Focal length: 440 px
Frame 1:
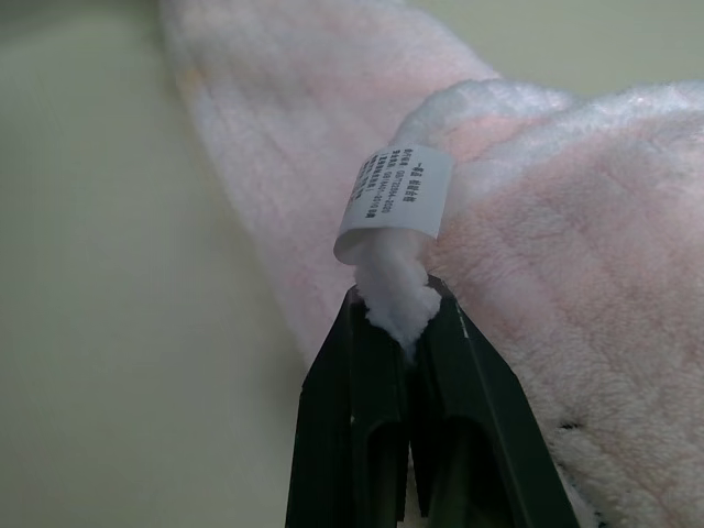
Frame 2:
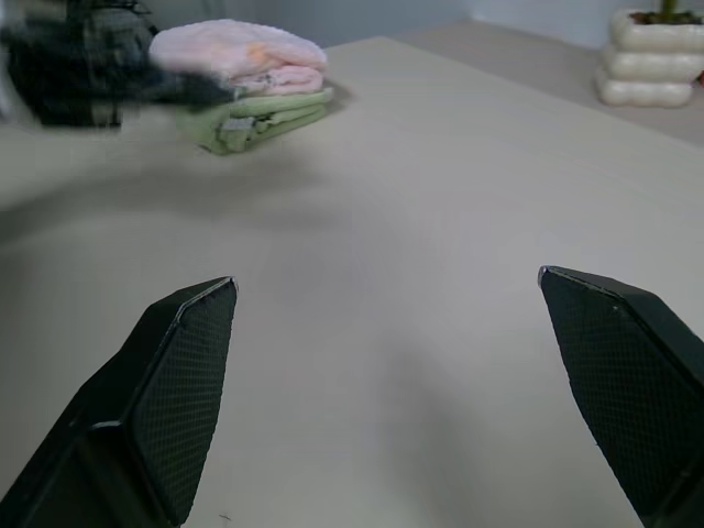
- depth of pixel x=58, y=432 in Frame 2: 5.5cm
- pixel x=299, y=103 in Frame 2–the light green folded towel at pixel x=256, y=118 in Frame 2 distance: 5.1cm
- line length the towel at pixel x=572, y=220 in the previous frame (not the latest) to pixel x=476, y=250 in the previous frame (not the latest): 2.1cm
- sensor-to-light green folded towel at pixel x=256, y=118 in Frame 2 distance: 44.2cm
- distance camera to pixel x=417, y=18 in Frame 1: 17.0cm
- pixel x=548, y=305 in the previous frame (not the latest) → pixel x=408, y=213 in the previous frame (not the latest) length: 3.5cm
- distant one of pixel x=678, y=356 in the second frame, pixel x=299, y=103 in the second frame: pixel x=299, y=103 in the second frame
